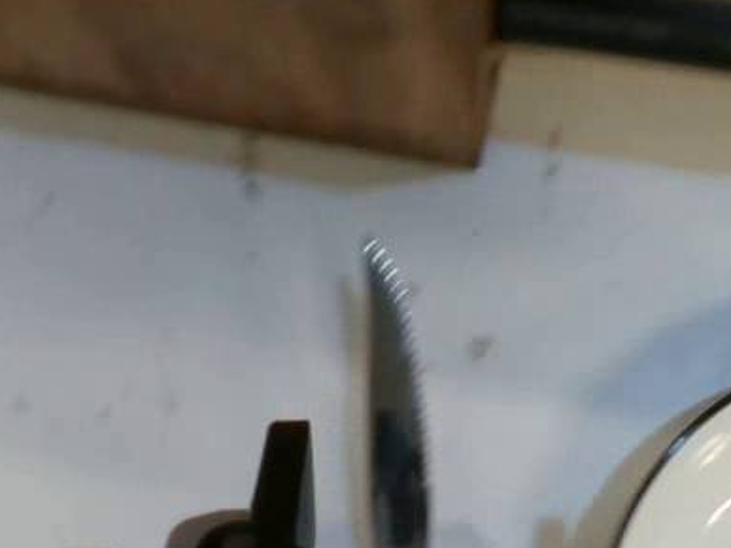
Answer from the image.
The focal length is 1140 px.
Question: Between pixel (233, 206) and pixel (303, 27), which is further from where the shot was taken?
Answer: Pixel (233, 206)

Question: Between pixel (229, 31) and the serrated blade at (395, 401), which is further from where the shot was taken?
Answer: The serrated blade at (395, 401)

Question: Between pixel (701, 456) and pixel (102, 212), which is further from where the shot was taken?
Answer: Pixel (102, 212)

